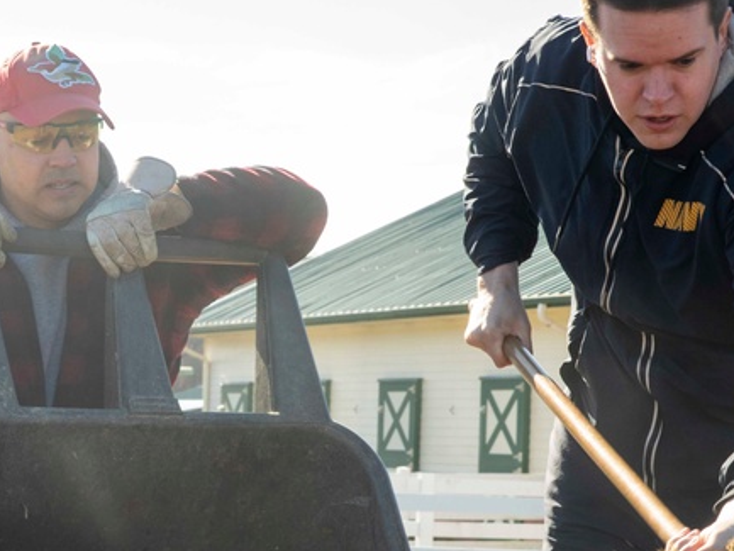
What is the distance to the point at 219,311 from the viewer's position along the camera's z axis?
23650 mm

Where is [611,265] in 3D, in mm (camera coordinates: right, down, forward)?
(476, -18, 3072)

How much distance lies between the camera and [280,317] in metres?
3.31

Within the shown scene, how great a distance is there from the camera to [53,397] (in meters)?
3.19

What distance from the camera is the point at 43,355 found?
3.18 metres

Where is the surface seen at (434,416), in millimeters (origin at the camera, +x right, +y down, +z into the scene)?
(850, 1776, 19481)

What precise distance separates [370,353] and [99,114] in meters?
17.4

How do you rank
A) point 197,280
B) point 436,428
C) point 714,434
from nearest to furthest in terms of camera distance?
point 714,434 < point 197,280 < point 436,428

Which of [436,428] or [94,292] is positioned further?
[436,428]

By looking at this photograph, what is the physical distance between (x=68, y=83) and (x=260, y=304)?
64cm

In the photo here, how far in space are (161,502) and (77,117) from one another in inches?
32.2

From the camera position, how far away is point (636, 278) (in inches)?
119

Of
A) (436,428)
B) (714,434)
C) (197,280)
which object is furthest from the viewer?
(436,428)

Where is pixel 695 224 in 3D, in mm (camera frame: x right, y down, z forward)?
(594, -90, 2862)

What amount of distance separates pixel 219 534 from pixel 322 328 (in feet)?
60.1

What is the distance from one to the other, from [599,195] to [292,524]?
2.97 feet

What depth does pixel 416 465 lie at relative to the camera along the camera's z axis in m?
19.7

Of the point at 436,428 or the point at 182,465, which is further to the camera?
the point at 436,428

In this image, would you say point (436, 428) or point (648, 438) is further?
point (436, 428)

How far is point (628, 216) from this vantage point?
9.82ft

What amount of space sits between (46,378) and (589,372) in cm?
113

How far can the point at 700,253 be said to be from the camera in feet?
9.46

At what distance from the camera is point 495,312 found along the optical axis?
139 inches
